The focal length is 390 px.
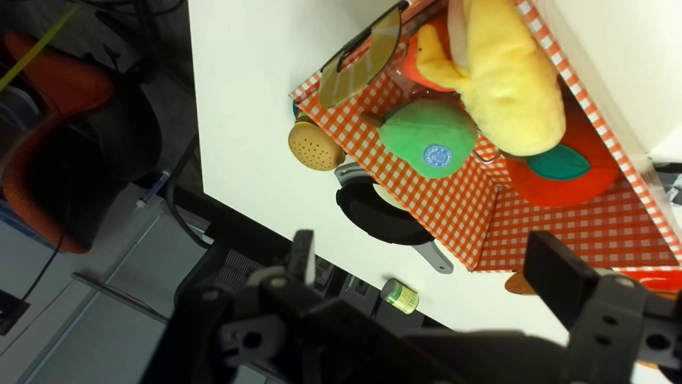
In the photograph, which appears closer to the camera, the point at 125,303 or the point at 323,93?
the point at 323,93

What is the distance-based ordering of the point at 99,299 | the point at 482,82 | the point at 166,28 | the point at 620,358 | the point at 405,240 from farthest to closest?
the point at 99,299 > the point at 166,28 > the point at 405,240 > the point at 482,82 > the point at 620,358

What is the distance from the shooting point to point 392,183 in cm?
34.8

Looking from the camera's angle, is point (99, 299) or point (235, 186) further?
point (99, 299)

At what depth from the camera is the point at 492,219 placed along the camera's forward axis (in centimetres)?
40.4

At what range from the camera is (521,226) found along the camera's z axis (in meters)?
0.370

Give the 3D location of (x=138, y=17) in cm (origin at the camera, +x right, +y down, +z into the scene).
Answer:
(-82.4, -70.6, 157.8)

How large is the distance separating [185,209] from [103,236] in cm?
55.8

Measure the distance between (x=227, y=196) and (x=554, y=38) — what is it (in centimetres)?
68.5

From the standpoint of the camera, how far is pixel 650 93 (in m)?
0.290

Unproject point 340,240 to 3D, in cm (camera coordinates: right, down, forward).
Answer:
(-0.5, 8.8, 72.7)

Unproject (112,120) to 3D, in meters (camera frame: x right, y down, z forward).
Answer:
(-0.772, -0.243, 1.307)

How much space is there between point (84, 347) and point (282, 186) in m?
2.569

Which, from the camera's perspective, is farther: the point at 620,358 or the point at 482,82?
the point at 482,82

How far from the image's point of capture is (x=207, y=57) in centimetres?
46.8

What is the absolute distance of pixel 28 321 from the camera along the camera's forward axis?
2.361m

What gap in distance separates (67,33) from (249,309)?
245.5 cm

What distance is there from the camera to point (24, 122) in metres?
2.381

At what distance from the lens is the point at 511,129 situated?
23.8 centimetres

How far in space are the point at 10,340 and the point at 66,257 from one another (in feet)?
1.730

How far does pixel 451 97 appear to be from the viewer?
1.052 feet

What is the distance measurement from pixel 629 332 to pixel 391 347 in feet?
0.178

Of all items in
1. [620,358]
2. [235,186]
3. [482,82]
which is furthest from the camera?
[235,186]
